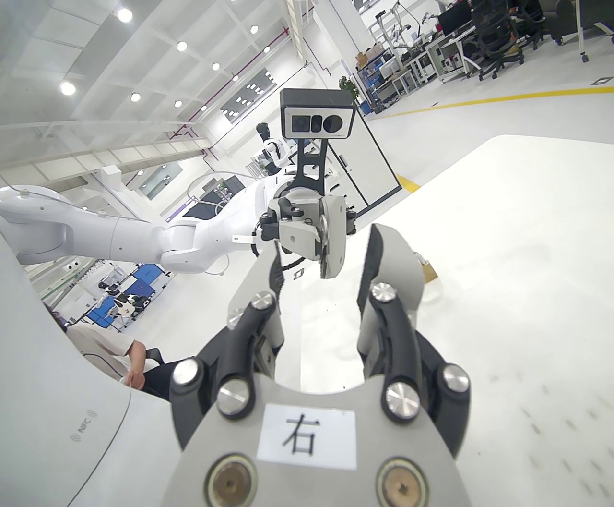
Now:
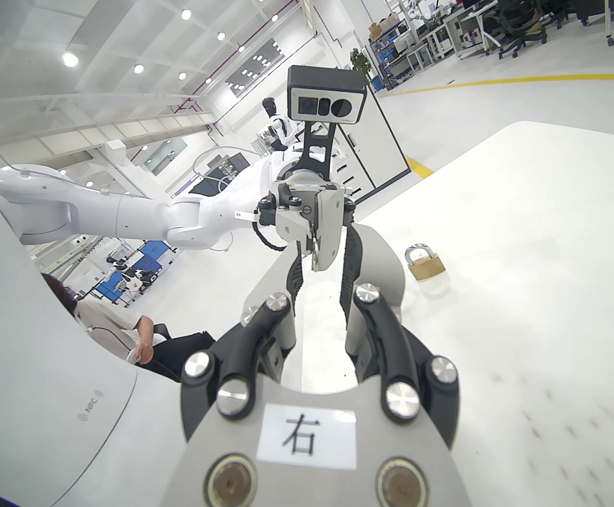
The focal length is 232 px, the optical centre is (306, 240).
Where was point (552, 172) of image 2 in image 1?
[532, 179]
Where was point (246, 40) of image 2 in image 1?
[240, 70]
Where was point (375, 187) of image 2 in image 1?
[368, 204]
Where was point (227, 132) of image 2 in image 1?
[222, 157]
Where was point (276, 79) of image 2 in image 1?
[268, 106]
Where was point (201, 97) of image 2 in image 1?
[196, 124]
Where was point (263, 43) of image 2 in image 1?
[256, 73]
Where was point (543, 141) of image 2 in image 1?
[522, 152]
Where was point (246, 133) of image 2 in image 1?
[241, 157]
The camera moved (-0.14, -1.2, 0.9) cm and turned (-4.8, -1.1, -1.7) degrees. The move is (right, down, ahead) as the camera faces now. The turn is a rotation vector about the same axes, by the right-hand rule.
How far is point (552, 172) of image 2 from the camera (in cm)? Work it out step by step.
Match in image 1: (532, 179)
Lens distortion: too large to triangulate
Estimated depth ~ 31.9 cm
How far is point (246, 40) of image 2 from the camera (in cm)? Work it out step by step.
Match in image 1: (240, 70)
Lens distortion: too large to triangulate
Estimated depth ~ 525.6 cm
